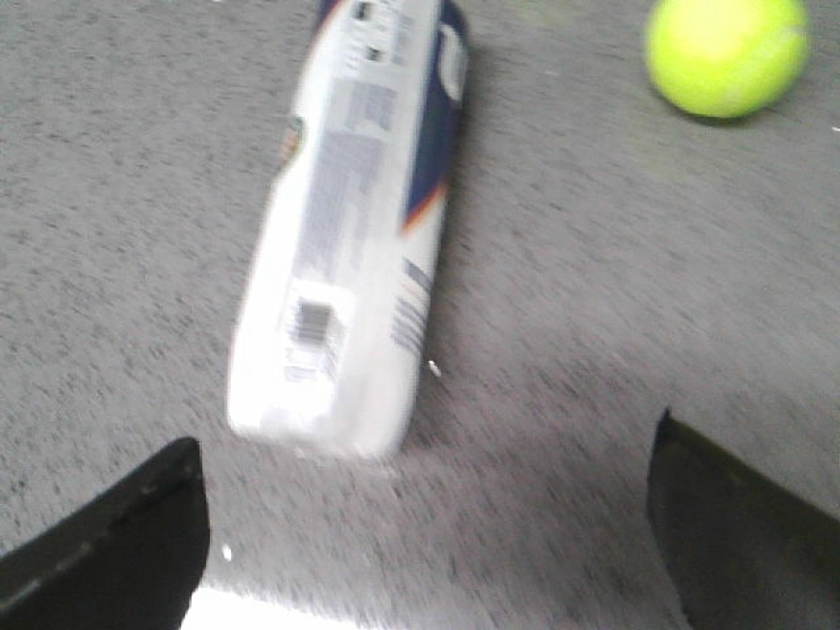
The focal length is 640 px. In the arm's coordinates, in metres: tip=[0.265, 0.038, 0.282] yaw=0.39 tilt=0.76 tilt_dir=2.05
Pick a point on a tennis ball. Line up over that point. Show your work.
Tennis ball: pixel (722, 58)
Where the gripper would land: (466, 532)
Error right in the image ≈ 0.123 m
Error up in the image ≈ 0.193 m
Image right, in the arm's axes = (cos(yaw), sin(yaw)) = (cos(0.39), sin(0.39)) = (0.925, 0.380)
Image up, in the arm's axes = (-sin(yaw), cos(yaw)) = (-0.380, 0.925)
Move = error right * image right + error up * image up = 0.123 * (0.925, 0.380) + 0.193 * (-0.380, 0.925) = (0.040, 0.225) m
New position = tip + move = (0.265, 0.038) + (0.040, 0.225) = (0.305, 0.263) m
Length of the move = sqrt(0.040^2 + 0.225^2) = 0.229 m
Lined up already (within 0.02 m)? 0.229 >= 0.02, so no
